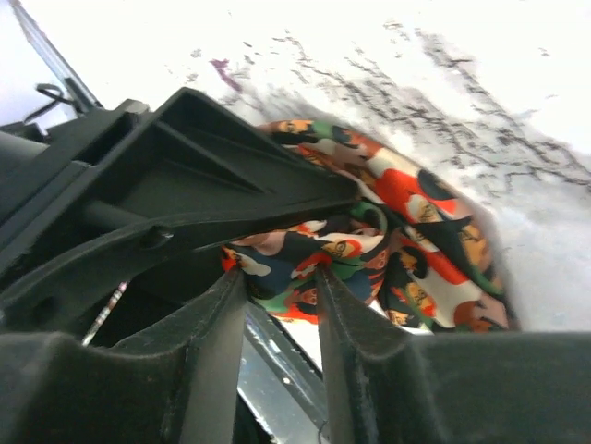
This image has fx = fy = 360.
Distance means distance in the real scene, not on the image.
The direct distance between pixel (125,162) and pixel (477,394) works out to 0.116 m.
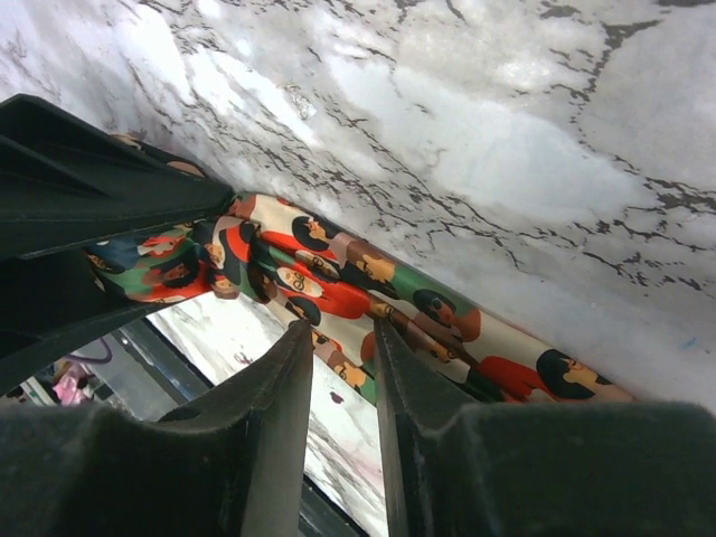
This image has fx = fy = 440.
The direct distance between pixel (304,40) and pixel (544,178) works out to 0.068 m.
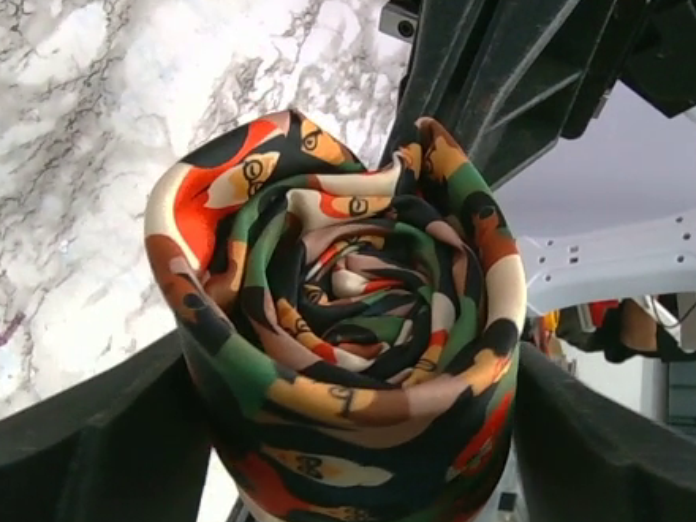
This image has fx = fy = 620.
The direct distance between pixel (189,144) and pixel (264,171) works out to 0.327 m.
